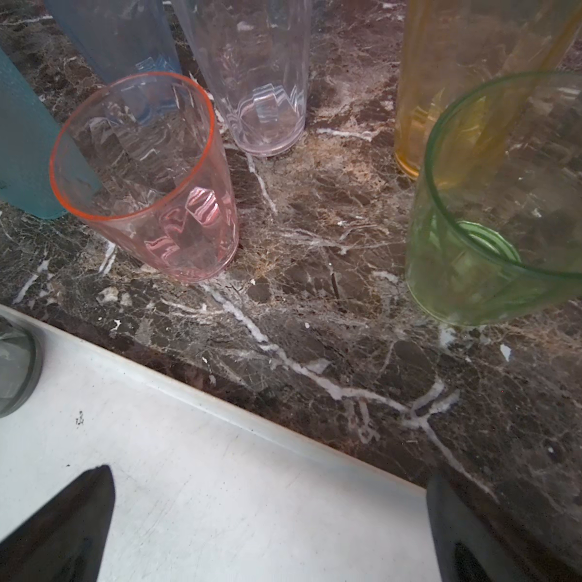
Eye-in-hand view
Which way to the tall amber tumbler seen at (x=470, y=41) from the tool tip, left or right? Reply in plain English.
Right, judging by the image.
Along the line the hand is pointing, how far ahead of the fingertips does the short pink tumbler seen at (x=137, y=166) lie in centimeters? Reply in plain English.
The short pink tumbler seen at (x=137, y=166) is 15.5 centimetres ahead.
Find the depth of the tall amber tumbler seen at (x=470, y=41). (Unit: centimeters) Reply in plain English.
The tall amber tumbler seen at (x=470, y=41) sits about 13.7 centimetres away.
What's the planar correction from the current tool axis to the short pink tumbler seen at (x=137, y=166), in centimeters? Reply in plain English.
The in-plane displacement from the gripper axis to the short pink tumbler seen at (x=137, y=166) amounts to 7.8 centimetres to the left and 6.6 centimetres up.
